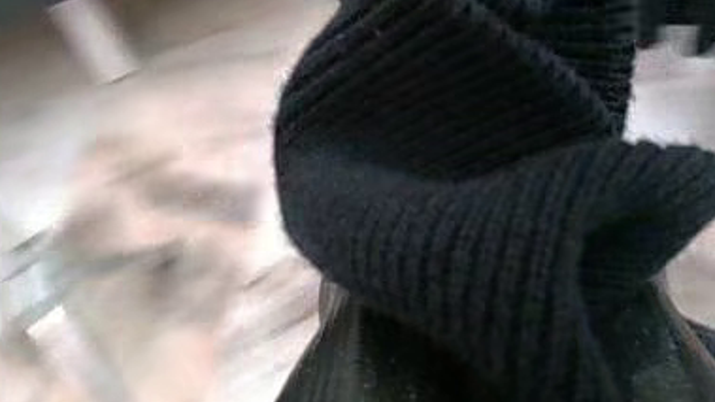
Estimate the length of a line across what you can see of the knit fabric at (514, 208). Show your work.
Physical size ≈ 3.4 cm
Endpoints: (323, 271), (696, 149)
Apparent size = √((696 - 323)² + (271 - 149)²) = 392 px
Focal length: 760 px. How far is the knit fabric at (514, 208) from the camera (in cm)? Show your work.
Distance = focal length · physical size / apparent size = 760 · 3.4 / 392 = 6.6 cm
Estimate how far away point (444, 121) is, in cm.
7.0
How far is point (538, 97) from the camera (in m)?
0.069
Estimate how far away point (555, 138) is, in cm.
7.2
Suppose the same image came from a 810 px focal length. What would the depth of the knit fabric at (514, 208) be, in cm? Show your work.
Distance = focal length · physical size / apparent size = 810 · 3.4 / 392 = 7.0 cm
